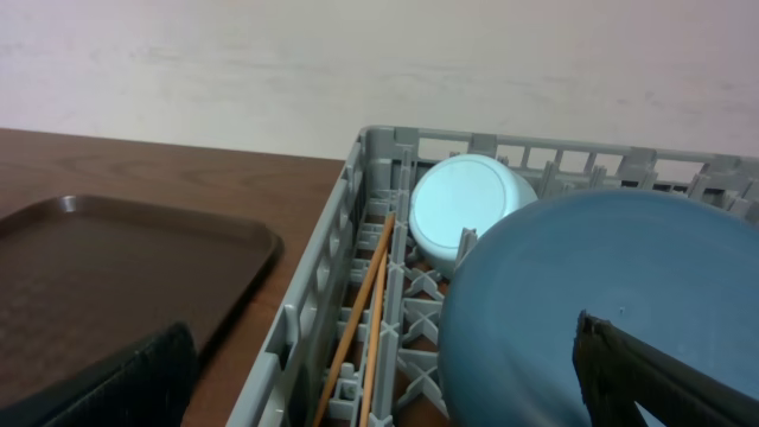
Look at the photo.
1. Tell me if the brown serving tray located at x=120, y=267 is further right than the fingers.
No.
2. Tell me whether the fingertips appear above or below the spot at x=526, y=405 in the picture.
Above.
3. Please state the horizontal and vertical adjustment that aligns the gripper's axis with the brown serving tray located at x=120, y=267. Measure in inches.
9.8in to the left, then 5.2in down.
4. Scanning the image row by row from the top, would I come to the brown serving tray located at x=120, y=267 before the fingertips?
Yes.
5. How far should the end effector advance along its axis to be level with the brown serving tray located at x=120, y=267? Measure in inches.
9.5in.
